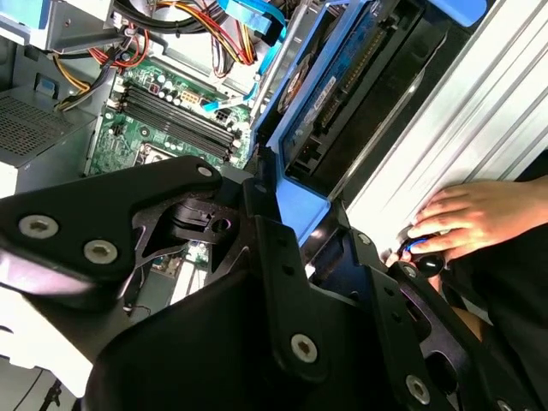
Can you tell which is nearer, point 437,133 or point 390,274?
point 390,274

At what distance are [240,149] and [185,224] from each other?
1.033 feet

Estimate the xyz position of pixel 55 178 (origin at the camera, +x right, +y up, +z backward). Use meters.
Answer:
(-0.236, 0.027, -0.364)

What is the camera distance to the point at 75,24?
25.6 centimetres

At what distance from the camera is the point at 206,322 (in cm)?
6.8

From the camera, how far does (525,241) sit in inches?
20.07

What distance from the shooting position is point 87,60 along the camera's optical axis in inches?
14.76

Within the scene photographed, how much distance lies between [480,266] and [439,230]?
0.222 metres

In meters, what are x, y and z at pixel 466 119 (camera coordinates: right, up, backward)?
(0.241, 0.105, -0.419)

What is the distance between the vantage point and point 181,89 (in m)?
0.381

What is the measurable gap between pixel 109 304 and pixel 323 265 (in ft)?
0.272

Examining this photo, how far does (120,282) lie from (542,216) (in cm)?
53.6

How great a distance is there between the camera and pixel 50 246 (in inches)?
2.38

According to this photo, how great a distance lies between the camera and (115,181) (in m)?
0.084

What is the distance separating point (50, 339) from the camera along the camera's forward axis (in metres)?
0.061

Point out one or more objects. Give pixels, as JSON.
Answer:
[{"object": "disk", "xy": [342, 95]}]

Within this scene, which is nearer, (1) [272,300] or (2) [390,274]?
(1) [272,300]

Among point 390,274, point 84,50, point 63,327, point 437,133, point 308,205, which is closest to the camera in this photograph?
point 63,327
